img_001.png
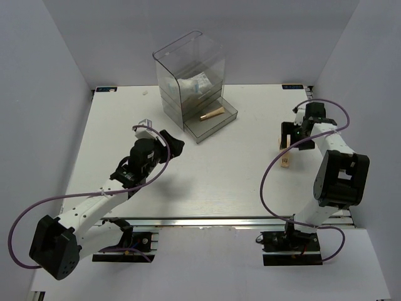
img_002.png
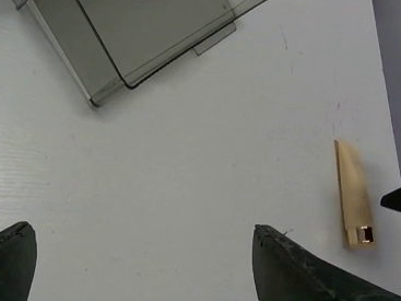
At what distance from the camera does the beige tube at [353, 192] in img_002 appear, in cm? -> 54.5 cm.
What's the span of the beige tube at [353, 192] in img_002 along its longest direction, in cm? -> 14.3 cm.
